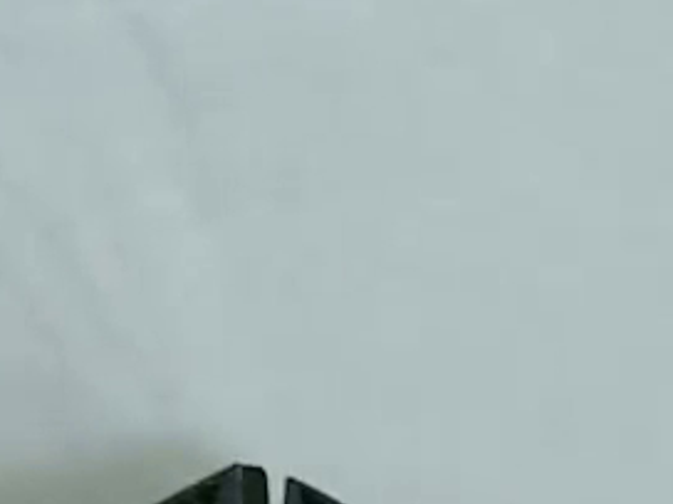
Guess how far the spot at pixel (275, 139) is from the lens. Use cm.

14

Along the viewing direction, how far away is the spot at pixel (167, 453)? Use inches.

5

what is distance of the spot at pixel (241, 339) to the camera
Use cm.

13

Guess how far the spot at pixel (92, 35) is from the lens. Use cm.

14

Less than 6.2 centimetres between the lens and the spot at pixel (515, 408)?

no

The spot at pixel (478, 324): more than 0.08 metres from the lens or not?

yes

